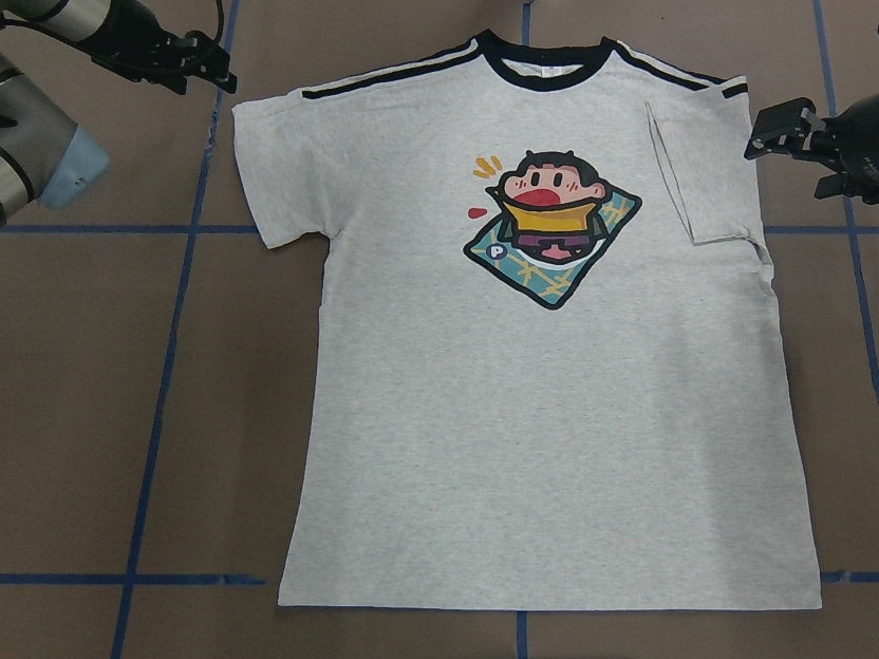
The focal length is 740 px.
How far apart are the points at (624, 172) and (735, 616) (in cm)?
52.5
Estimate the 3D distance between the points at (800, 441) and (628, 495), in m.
0.200
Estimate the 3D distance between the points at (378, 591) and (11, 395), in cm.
47.2
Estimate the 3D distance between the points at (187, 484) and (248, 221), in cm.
31.5
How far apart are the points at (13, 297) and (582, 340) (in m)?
0.663
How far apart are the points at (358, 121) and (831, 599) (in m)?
0.780
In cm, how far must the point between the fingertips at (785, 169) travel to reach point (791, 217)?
17.4
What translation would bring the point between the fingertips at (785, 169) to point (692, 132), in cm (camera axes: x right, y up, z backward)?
-5.4, 8.7, -19.6
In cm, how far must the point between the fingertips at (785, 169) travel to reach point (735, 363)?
22.4
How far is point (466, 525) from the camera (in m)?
0.773
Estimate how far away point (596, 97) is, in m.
0.971
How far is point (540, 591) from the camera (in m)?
0.748
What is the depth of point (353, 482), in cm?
78.9
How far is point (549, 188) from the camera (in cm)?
91.6
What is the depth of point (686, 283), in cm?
87.5
